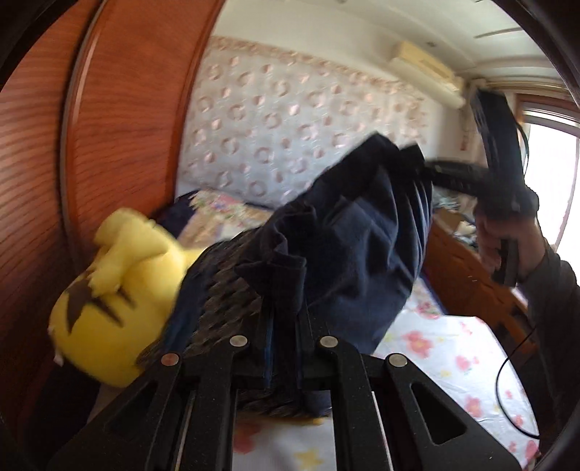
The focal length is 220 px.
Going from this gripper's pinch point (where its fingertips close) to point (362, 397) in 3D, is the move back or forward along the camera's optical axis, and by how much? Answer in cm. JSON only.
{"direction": "back", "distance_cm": 8.1}

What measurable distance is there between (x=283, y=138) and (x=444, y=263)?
1.693m

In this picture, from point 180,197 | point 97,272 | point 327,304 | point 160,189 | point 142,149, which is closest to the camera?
point 327,304

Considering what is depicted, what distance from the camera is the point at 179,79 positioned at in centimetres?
70.5

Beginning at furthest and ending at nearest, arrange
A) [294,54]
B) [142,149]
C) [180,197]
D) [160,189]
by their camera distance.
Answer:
[294,54], [180,197], [160,189], [142,149]

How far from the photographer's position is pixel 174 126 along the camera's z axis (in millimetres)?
866

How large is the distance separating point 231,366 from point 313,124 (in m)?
1.976

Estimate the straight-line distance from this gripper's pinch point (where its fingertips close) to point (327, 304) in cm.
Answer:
2.6

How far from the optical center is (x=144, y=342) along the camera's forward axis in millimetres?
301

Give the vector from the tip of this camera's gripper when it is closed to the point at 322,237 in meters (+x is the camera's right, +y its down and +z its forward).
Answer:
(0.025, -0.039, 0.011)

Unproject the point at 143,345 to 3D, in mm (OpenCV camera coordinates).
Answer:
(-237, 169, 298)

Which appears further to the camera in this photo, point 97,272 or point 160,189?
point 160,189

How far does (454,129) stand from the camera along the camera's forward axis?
1.620m

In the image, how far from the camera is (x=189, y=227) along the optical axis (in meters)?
0.891

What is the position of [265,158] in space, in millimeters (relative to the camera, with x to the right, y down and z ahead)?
(-161, -745, 1848)

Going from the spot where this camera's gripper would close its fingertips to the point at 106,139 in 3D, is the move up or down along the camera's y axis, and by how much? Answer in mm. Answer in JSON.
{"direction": "up", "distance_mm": 346}

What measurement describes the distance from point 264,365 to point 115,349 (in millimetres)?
347

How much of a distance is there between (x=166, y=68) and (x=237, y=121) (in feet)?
3.843

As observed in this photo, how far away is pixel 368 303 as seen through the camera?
13.7cm

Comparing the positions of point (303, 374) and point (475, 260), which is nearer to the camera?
point (303, 374)

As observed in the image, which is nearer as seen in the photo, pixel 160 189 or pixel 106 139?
pixel 106 139

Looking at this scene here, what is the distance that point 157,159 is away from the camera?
82.4cm

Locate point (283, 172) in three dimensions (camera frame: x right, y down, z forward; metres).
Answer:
(-0.004, -0.633, 1.904)

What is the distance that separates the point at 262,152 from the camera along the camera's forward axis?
182.1 cm

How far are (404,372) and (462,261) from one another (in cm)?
176.8

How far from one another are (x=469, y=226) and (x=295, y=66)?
6.493 feet

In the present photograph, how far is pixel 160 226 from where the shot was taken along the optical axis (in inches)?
32.03
